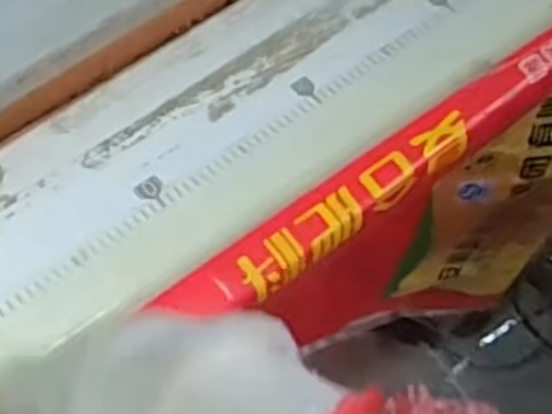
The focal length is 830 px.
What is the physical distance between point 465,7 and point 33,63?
245 millimetres

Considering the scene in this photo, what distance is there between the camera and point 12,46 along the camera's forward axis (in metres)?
0.38

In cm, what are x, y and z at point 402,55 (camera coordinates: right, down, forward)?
(6.8, -8.3, 45.1)

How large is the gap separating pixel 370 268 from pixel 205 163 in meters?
0.35

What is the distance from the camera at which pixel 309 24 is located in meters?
0.46

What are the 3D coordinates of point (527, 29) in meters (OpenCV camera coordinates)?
(0.138, -0.099, 0.463)

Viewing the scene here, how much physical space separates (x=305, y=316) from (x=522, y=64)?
1.146 ft

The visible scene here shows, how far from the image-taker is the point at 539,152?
0.67m

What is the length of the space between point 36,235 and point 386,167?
0.17 metres

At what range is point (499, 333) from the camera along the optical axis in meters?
1.18

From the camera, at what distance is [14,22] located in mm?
383

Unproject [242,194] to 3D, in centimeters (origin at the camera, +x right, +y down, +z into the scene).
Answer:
(-1.7, -0.7, 40.7)

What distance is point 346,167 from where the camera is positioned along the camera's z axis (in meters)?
0.41

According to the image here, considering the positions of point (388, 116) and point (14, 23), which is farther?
point (388, 116)

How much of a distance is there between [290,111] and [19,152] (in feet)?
0.46

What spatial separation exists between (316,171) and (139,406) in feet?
0.70

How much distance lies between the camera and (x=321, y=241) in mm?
399

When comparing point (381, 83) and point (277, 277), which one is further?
point (381, 83)

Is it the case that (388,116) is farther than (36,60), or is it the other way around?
(388,116)

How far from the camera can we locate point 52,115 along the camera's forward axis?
42.2cm

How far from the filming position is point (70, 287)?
37.9 cm
